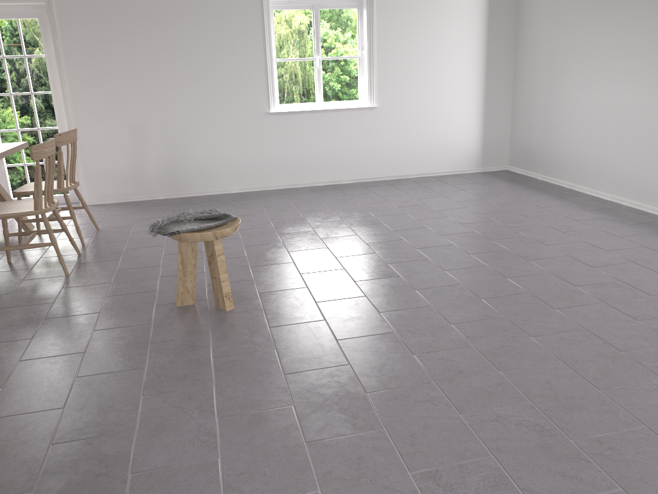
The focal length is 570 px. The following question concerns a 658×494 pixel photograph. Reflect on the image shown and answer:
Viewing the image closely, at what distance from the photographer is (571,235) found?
4.36m

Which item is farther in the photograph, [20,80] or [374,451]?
[20,80]

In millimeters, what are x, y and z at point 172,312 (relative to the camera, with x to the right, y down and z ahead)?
(-891, 371, 3244)

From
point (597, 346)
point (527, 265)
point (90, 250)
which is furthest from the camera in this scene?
point (90, 250)

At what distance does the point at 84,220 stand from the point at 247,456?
4089 millimetres

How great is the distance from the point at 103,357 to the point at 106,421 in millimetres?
572

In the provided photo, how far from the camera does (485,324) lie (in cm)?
293

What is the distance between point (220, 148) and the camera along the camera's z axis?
6.23m

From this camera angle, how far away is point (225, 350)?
2.77m

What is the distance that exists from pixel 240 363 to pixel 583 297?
1950 millimetres

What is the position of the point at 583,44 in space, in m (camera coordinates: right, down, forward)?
(2.46, -1.96, 5.52)

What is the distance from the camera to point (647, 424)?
2087mm

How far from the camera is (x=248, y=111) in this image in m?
6.19

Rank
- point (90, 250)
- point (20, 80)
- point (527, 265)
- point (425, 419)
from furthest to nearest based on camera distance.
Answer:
point (20, 80), point (90, 250), point (527, 265), point (425, 419)

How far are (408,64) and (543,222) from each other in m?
2.68

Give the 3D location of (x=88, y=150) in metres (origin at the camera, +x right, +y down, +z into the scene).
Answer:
(-2.50, -1.01, 5.93)

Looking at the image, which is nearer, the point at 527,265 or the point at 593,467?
the point at 593,467

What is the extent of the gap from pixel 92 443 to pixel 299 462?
789 millimetres

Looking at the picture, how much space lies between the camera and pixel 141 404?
7.68ft

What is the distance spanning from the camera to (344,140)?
21.4 feet

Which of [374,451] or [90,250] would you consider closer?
[374,451]

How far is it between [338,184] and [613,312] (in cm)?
402

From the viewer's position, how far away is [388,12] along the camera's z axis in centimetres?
623
